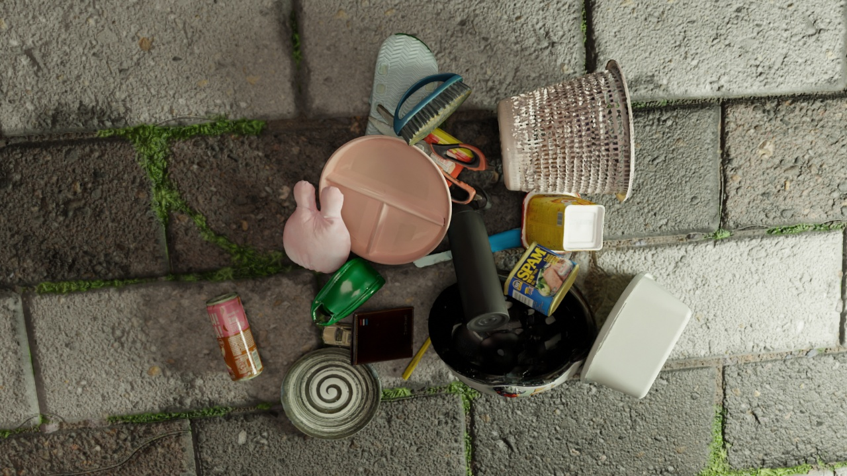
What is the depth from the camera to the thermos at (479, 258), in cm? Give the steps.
Edge pixels: (463, 203), (490, 330)
True size across the view ≈ 21.1 cm
Size in pixels = √((490 − 463)² + (330 − 203)²) = 130 px
Focal length ≈ 610 px
Depth = focal length × true size / size in pixels = 610 × 21.1 / 130 = 99.0 cm
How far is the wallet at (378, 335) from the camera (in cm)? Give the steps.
Edge pixels: (352, 335), (413, 335)
True size across the view ≈ 10.8 cm
Size in pixels = 413 − 352 = 61 px
Depth = focal length × true size / size in pixels = 610 × 10.8 / 61 = 108.0 cm
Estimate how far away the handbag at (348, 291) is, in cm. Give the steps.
Edge pixels: (371, 266), (314, 323)
True size across the view ≈ 13.5 cm
Size in pixels = √((371 − 314)² + (323 − 266)²) = 81 px
Depth = focal length × true size / size in pixels = 610 × 13.5 / 81 = 101.7 cm
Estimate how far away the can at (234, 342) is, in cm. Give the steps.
Edge pixels: (221, 295), (249, 379)
True size across the view ≈ 15.2 cm
Size in pixels = √((249 − 221)² + (379 − 295)²) = 89 px
Depth = focal length × true size / size in pixels = 610 × 15.2 / 89 = 104.2 cm
